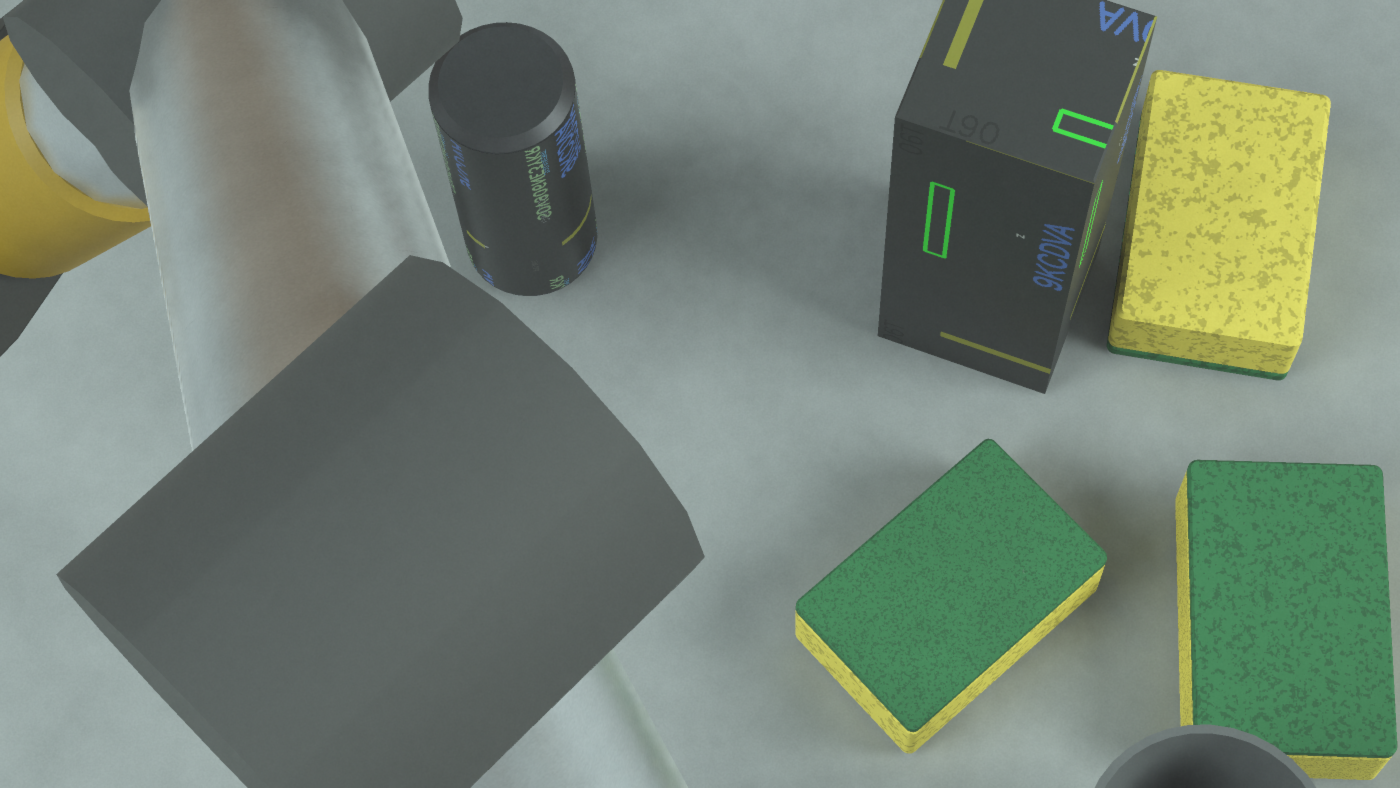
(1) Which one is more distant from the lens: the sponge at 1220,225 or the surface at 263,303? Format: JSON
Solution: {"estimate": "sponge at 1220,225"}
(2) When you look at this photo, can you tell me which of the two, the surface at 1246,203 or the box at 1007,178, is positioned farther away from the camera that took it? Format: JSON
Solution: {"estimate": "surface at 1246,203"}
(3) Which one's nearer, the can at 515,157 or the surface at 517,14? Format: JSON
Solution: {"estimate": "can at 515,157"}
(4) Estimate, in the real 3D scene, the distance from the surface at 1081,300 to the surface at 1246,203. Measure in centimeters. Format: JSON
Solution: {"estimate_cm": 7.6}
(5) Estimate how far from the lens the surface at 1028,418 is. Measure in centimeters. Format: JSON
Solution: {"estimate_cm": 107.7}
